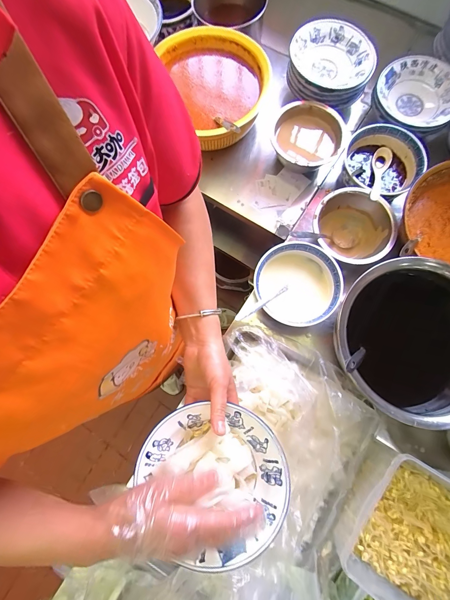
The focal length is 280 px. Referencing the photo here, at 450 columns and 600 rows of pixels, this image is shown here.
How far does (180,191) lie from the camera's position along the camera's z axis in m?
0.331

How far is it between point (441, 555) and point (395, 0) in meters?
1.354

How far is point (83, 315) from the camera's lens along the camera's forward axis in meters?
0.207

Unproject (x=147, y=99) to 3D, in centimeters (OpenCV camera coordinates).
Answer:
(-6.1, -15.9, 22.1)

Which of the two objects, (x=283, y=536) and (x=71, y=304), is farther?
(x=283, y=536)

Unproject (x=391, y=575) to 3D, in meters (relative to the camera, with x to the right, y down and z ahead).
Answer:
(0.304, 0.503, 0.510)

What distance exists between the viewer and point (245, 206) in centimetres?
71.9

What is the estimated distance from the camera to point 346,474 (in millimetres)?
533

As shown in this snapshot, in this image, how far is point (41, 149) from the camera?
6.28 inches

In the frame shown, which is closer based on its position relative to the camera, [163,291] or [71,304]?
[71,304]

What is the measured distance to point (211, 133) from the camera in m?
0.644

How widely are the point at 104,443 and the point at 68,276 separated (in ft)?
4.844

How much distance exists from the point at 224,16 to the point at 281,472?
3.790 ft

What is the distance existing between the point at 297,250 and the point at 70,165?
0.526 m

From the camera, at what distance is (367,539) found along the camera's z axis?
20.60 inches

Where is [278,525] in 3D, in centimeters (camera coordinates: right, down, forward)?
(6.9, 28.7, 35.6)

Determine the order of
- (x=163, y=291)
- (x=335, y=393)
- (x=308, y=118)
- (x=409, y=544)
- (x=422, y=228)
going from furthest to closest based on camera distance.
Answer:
(x=308, y=118) → (x=422, y=228) → (x=409, y=544) → (x=335, y=393) → (x=163, y=291)

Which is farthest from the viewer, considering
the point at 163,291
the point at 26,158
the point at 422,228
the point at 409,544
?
the point at 422,228

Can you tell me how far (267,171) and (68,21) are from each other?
0.655 metres

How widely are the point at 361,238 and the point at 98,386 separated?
2.054 ft

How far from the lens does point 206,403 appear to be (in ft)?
1.251

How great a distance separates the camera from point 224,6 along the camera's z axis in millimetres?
798

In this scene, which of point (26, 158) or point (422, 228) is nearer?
point (26, 158)
